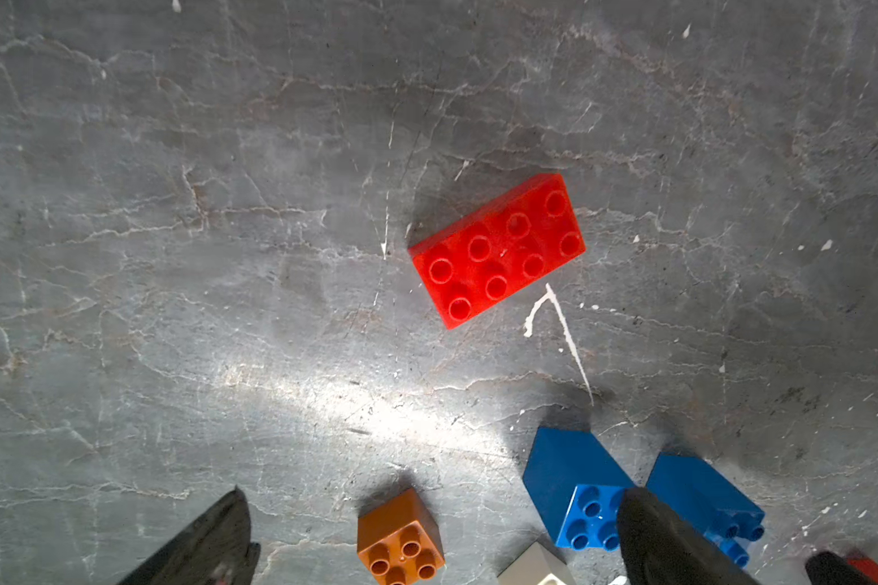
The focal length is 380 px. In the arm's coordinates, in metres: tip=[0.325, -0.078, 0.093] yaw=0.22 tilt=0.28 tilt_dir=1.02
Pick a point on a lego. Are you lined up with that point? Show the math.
Lego: pixel (496, 250)
Where the gripper would land: (403, 372)
Offset right in the image ≈ 0.035 m
Offset up in the image ≈ 0.054 m
Image right, in the arm's axes = (cos(yaw), sin(yaw)) = (cos(0.22), sin(0.22)) = (0.976, 0.218)
Image up, in the arm's axes = (-sin(yaw), cos(yaw)) = (-0.218, 0.976)
Move = offset right * image right + offset up * image up = 0.035 * (0.976, 0.218) + 0.054 * (-0.218, 0.976) = (0.022, 0.060) m
Target = tip + move = (0.325, -0.078) + (0.022, 0.060) = (0.347, -0.018) m
Length of the move = sqrt(0.022^2 + 0.060^2) = 0.064 m
Lined up (within 0.02 m)? 0.064 >= 0.02, so no
